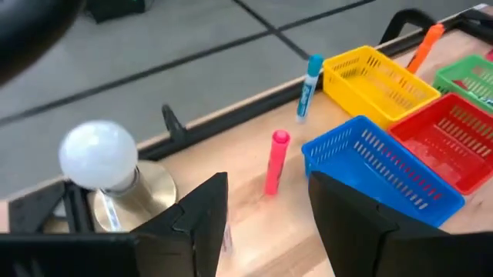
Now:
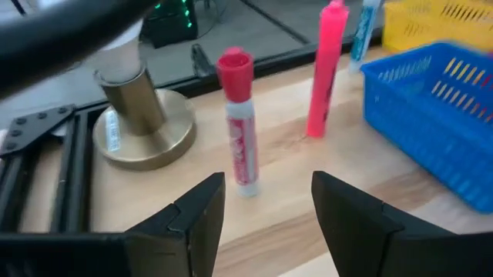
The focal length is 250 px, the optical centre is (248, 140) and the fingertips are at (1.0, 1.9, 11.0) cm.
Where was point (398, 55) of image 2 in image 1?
[329, 134]
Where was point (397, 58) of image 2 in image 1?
[326, 135]
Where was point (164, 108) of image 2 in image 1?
[150, 184]
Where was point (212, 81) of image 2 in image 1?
[184, 141]
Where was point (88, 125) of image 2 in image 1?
[82, 198]
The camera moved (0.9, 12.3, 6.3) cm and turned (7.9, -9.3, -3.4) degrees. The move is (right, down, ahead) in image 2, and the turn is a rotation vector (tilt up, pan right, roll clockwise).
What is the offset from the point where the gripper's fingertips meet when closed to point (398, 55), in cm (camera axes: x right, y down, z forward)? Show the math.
Match in image 1: (329, 134)
Lens distortion: small
With the camera's turn undone = (329, 134) rotated by (-7.9, 9.3, 3.4) degrees = (377, 176)
Shift in y = 176 - 55 = 121 px
Pixels from centre = 176 - 140 = 36 px
Depth = (focal length * move down - pixels from centre * move ahead) / shift = (250 * 12.3 - 36 * 6.3) / 121 = (3075 - 226.8) / 121 = 2848.2 / 121 = 23.5 cm
Right of the camera: about 14.3 cm
Down from the camera: about -8.1 cm
Offset = (right, down, depth) - fingertips = (14.3, -8.1, 23.5) - (1.0, 1.9, 11.0) = (13.3, -10.0, 12.5) cm
Would closing now pinch that exact spot? no
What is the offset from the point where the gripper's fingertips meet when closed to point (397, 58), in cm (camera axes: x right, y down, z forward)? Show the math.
Match in image 1: (326, 135)
Lens distortion: small
With the camera's turn undone = (326, 135) rotated by (-7.9, 9.3, 3.4) degrees = (373, 177)
Shift in y = 177 - 58 = 119 px
Pixels from centre = 177 - 140 = 37 px
Depth = (focal length * move down - pixels from centre * move ahead) / shift = (250 * 12.3 - 37 * 6.3) / 119 = (3075 - 233.1) / 119 = 2841.9 / 119 = 23.9 cm
Right of the camera: about 14.4 cm
Down from the camera: about -8.0 cm
Offset = (right, down, depth) - fingertips = (14.4, -8.0, 23.9) - (1.0, 1.9, 11.0) = (13.4, -9.9, 12.9) cm
Would closing now pinch that exact spot? no
